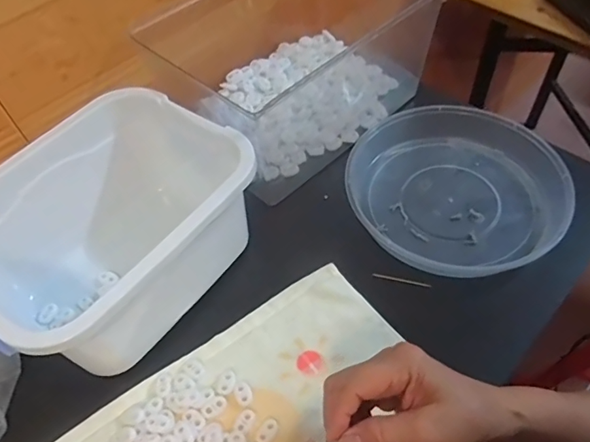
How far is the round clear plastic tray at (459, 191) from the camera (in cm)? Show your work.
Edge pixels: (345, 191), (575, 191)
True size ≈ 25.4 cm
Size in the image = 575 − 345 = 230 px
Focal length ≈ 470 px
Distance = focal length × true size / size in the image = 470 × 25.4 / 230 = 51.9 cm
